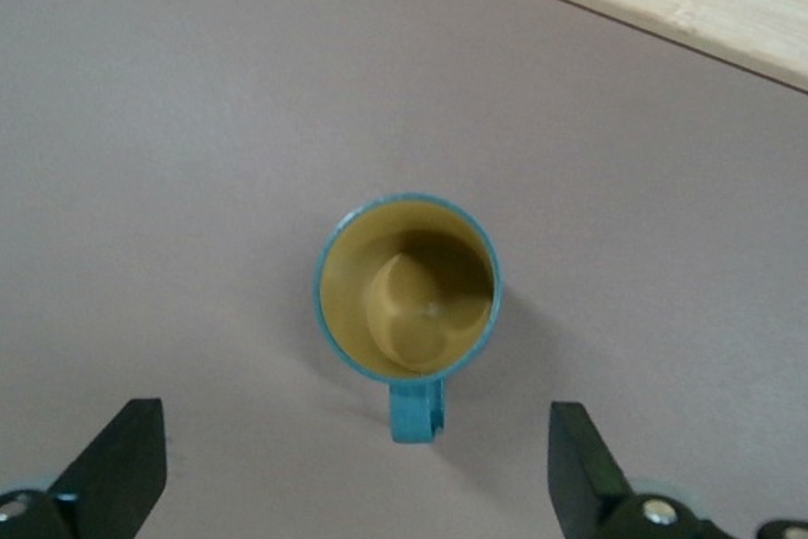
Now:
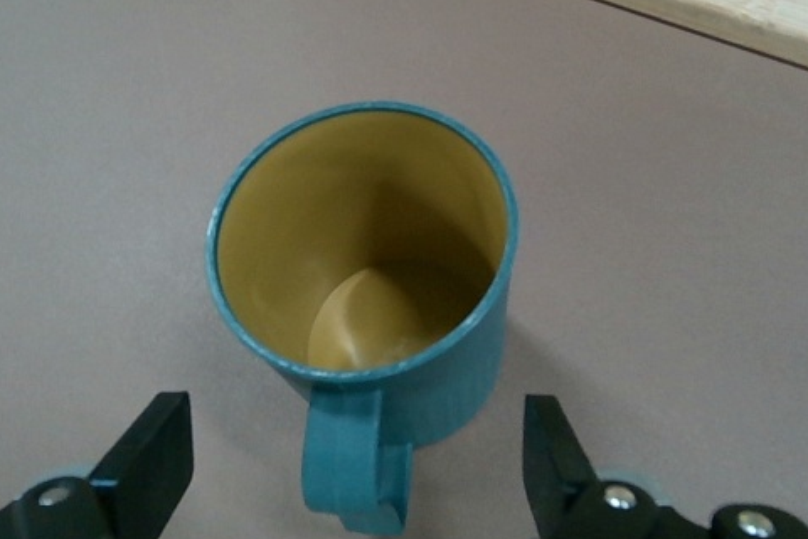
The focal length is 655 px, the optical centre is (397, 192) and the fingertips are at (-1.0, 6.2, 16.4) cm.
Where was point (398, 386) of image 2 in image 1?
[443, 378]
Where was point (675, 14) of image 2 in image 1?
[622, 15]
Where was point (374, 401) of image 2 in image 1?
[426, 389]
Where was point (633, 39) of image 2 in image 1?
[589, 37]
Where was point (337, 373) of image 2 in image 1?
[405, 381]
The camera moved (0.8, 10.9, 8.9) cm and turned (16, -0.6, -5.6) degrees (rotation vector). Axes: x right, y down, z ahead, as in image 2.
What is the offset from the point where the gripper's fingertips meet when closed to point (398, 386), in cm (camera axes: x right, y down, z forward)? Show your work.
Match in image 1: (443, 378)
Lens distortion: small
Without the rotation = (443, 378) rotated by (-16, 0.6, 5.6) degrees = (426, 604)
Disparity in y = 604 − 386 = 218 px
Pixels from centre = 604 − 192 = 412 px
Depth = (focal length × move down − pixels from centre × move ahead) ÷ disparity = (655 × 10.9 − 412 × 8.9) ÷ 218 = (7139.5 − 3666.8) ÷ 218 = 3472.7 ÷ 218 = 15.9 cm
Right of the camera = (x − centre x) × depth ÷ focal length = (398 − 397) × 15.9 ÷ 655 = 0.0 cm
Down from the camera = (y − centre y) × depth ÷ focal length = (386 − 192) × 15.9 ÷ 655 = 4.7 cm
From the fingertips = (right, down, depth) − fingertips = (0.0, 4.7, 15.9) − (-1.0, 6.2, 16.4) = (1.0, -1.5, -0.5) cm
Would the fingertips close on that exact spot? maybe
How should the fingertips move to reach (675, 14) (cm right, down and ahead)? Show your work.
Match in image 1: (622, 15)
Lens distortion: small
Without the rotation = (622, 15) rotated by (-16, 0.6, 5.6) degrees = (630, 224)
Disparity in y = 224 − 14 = 210 px
Pixels from centre = 224 − 192 = 32 px
Depth = (focal length × move down − pixels from centre × move ahead) ÷ disparity = (655 × 10.9 − 32 × 8.9) ÷ 210 = (7139.5 − 284.8) ÷ 210 = 6854.7 ÷ 210 = 32.6 cm
Right of the camera ≈ 14.0 cm
Down from the camera ≈ -9.0 cm
From the fingertips = (right, down, depth) − fingertips = (14.0, -9.0, 32.6) − (-1.0, 6.2, 16.4) = (15.0, -15.2, 16.2) cm
Would the fingertips close on that exact spot? no
